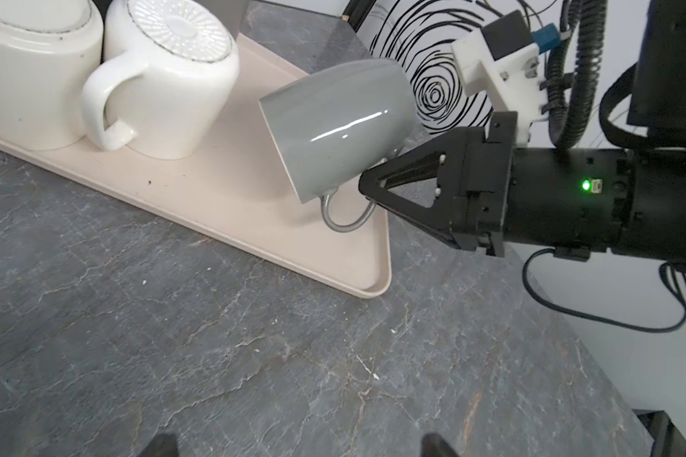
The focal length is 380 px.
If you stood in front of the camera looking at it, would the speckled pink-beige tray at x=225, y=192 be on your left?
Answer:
no
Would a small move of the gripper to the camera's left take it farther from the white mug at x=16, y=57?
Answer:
no
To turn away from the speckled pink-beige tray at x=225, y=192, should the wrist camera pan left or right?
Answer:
right
